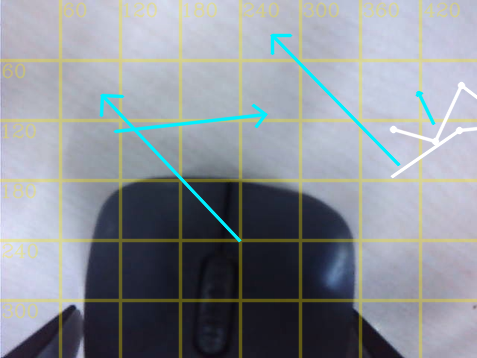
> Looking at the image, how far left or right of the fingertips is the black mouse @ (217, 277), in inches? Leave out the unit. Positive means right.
0.1
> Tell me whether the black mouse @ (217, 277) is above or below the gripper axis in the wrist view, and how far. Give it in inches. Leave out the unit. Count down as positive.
-0.6
